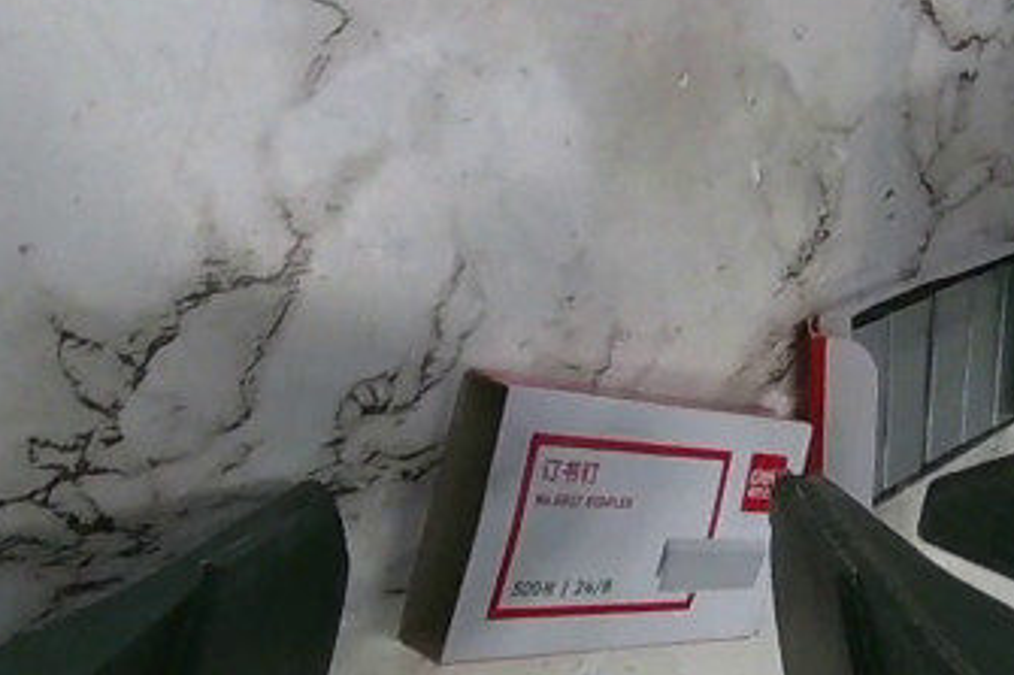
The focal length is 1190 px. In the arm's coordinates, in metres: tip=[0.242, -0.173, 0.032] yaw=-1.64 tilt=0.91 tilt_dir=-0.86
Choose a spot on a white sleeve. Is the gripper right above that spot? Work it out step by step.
White sleeve: pixel (600, 522)
Spot straight below the gripper: (496, 476)
Gap right in the picture ≈ 0.018 m
Gap up in the picture ≈ -0.012 m
Picture right, in the arm's axes = (cos(yaw), sin(yaw)) = (cos(-1.64), sin(-1.64)) = (-0.069, -0.998)
Picture up, in the arm's axes = (-sin(yaw), cos(yaw)) = (0.998, -0.069)
Move = gap right · picture right + gap up · picture up = 0.018 · (-0.069, -0.998) + (-0.012) · (0.998, -0.069) = (-0.013, -0.017) m
Target = tip + move = (0.242, -0.173) + (-0.013, -0.017) = (0.229, -0.190) m
Length of the move = √((-0.013)² + (-0.017)²) = 0.021 m
Lined up (within 0.02 m)? 0.021 ≥ 0.02, so no
